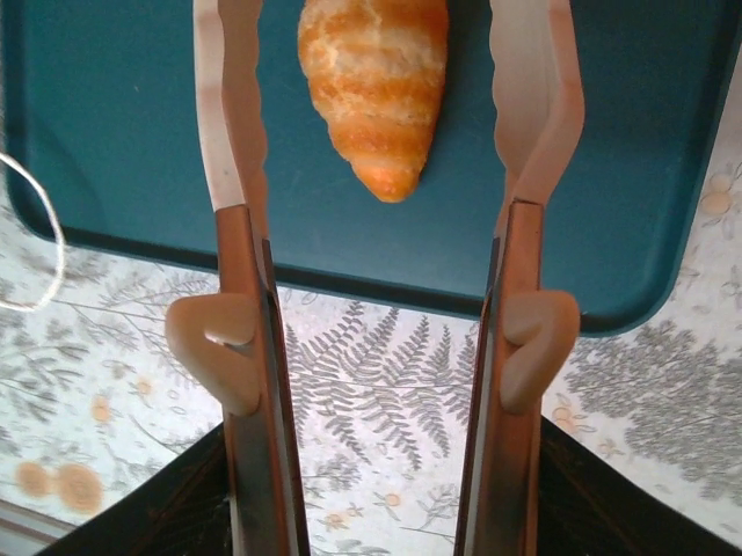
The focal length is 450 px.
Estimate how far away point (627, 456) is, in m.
0.236
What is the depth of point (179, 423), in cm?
29.4
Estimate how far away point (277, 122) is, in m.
0.243
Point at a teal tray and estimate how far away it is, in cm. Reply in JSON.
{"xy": [99, 70], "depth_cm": 26.2}
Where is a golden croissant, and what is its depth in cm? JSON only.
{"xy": [372, 55], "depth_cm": 18.2}
